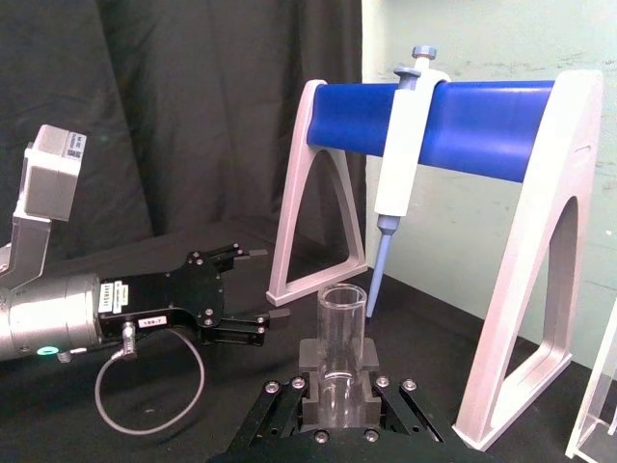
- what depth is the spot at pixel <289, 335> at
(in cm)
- 45.1 centimetres
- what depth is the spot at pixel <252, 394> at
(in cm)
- 36.9 centimetres
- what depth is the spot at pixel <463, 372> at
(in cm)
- 38.6 centimetres
